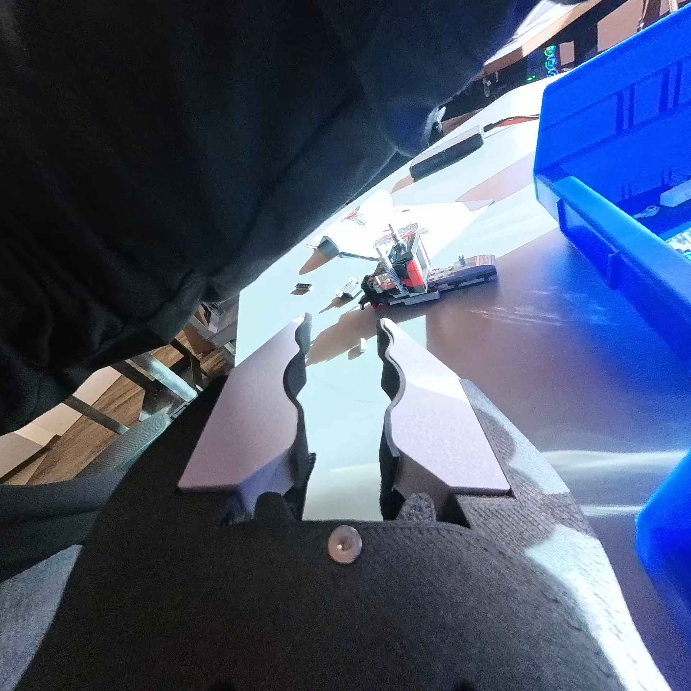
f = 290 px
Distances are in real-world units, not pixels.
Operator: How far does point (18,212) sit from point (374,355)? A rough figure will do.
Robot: about 22 cm
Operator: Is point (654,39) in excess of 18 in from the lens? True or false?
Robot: false
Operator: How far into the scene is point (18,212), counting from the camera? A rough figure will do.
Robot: about 6 cm
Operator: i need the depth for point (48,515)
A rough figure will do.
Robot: about 19 cm
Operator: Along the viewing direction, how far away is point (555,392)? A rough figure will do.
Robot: about 16 cm
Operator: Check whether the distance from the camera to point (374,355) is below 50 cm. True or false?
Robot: true
